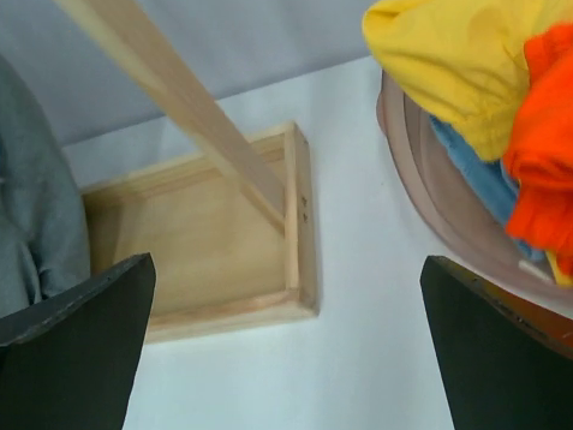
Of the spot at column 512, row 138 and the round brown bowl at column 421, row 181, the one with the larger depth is the round brown bowl at column 421, row 181.
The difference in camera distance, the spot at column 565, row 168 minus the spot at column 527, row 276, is -9.6 cm.
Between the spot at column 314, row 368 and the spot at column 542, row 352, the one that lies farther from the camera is the spot at column 314, row 368.
